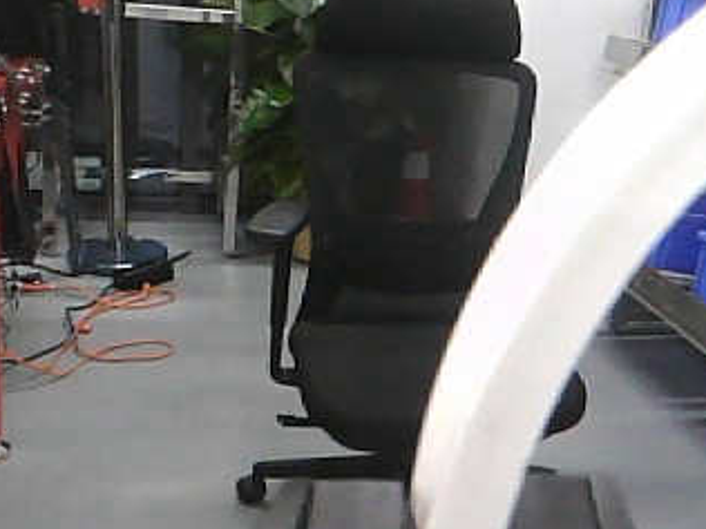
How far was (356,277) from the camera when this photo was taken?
2.154 metres

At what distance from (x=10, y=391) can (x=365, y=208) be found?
104.5cm

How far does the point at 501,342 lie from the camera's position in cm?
8.2

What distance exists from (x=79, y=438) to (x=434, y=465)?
2.459m

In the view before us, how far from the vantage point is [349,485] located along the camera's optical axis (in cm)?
10.0

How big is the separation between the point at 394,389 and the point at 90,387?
1.093 metres

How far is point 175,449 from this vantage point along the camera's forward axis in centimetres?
242.1

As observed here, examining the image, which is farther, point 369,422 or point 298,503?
point 369,422

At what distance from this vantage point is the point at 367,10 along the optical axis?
2.066 meters

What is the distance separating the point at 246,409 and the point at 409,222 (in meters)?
0.720

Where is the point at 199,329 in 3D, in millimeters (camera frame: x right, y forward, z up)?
(-417, 3057, -176)

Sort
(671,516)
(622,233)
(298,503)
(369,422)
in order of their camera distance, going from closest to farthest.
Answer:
(622,233) → (298,503) → (369,422) → (671,516)

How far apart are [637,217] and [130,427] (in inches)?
98.97

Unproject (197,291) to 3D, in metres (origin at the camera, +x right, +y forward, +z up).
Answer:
(-0.460, 3.321, -0.079)

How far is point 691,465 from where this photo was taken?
246.3 centimetres

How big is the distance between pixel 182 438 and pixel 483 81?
1.026 metres

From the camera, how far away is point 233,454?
240.9cm

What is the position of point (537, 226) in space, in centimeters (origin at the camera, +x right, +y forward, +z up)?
(1.4, 8.4, 0.3)

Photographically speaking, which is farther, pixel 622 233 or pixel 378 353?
pixel 378 353

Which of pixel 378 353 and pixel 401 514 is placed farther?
pixel 378 353

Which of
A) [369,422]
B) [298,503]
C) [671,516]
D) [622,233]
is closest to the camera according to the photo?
[622,233]

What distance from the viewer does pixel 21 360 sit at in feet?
9.147

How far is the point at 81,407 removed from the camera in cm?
258.5
